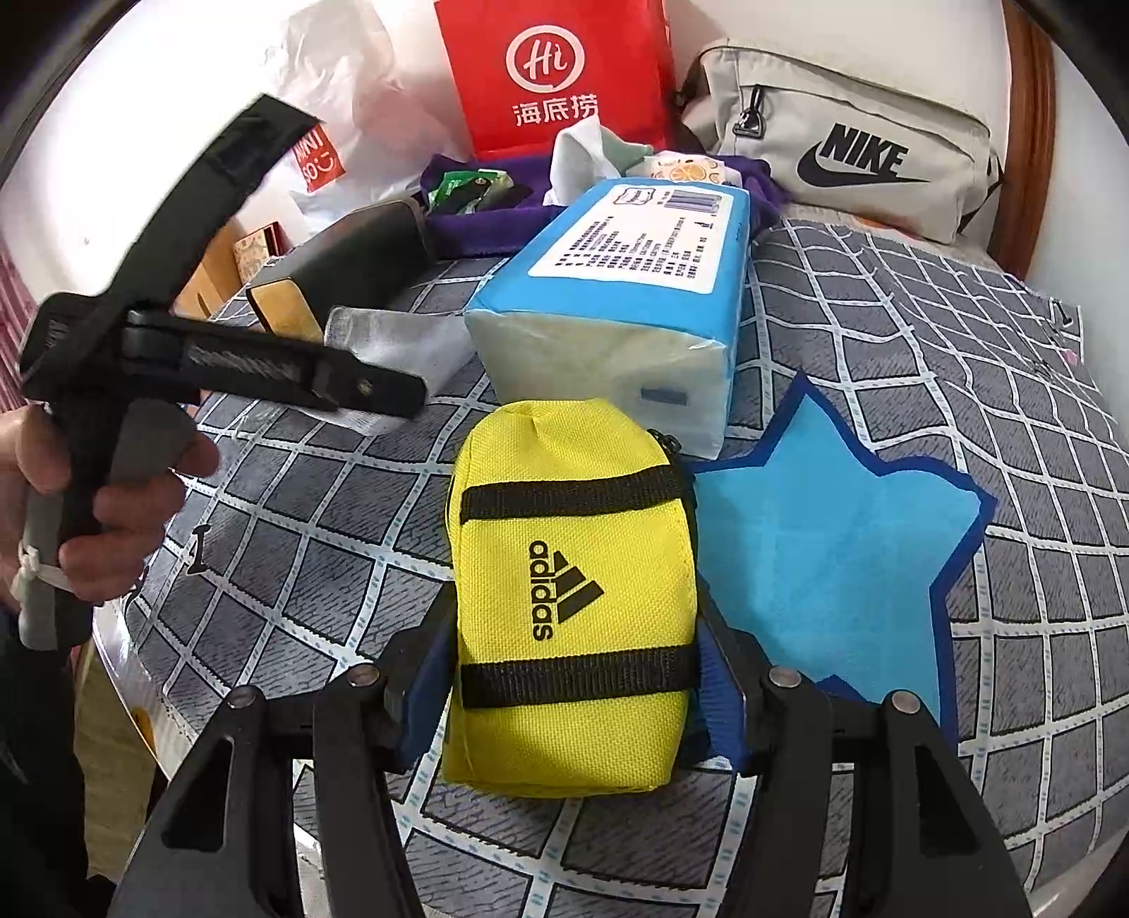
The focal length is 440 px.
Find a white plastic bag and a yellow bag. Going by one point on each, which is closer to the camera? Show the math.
White plastic bag: pixel (374, 157), depth: about 35.1 cm
Yellow bag: pixel (570, 511), depth: about 10.8 cm
Comparison: 10.8 < 35.1
Closer: yellow bag
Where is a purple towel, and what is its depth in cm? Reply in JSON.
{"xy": [492, 231], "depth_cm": 26.5}
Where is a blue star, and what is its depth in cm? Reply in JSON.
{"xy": [832, 553], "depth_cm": 11.8}
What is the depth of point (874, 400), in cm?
15.5
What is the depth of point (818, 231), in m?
0.266
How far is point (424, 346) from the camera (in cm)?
22.3
